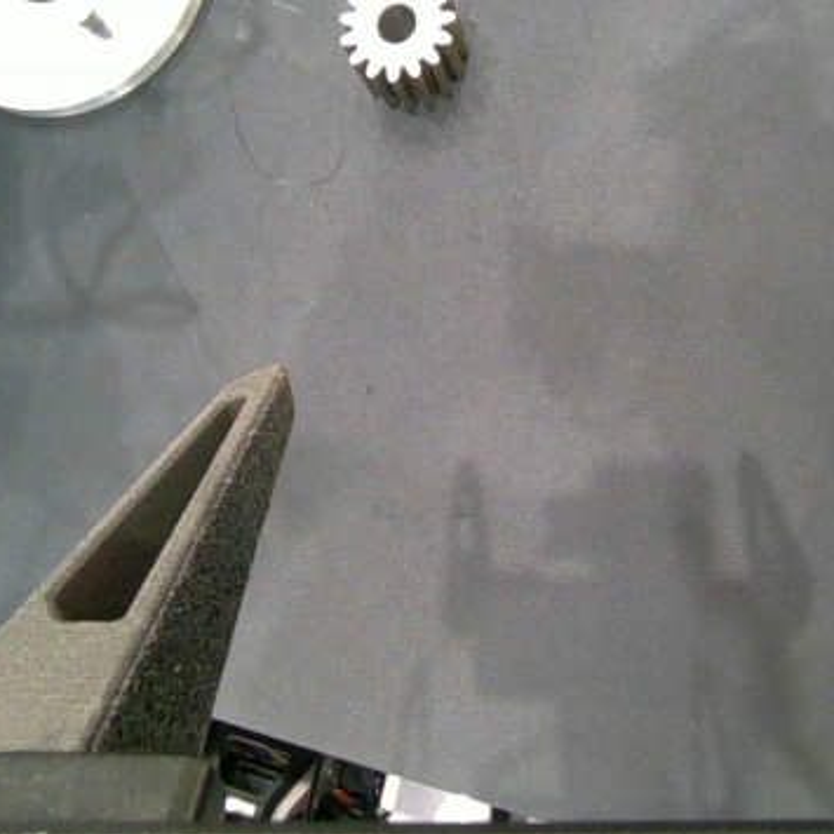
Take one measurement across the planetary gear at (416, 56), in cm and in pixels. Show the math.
Real size ≈ 4.1 cm
Opposite edges: (351, 56), (466, 56)
Size in the image = 466 - 351 = 115 px
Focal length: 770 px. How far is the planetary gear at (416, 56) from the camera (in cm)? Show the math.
Depth = focal length * real size / size in the image = 770 * 4.1 / 115 = 27.5 cm
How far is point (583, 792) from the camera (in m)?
0.276
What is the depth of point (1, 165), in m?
0.317
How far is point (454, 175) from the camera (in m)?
0.289
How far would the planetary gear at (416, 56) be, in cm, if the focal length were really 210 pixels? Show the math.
Depth = focal length * real size / size in the image = 210 * 4.1 / 115 = 7.5 cm
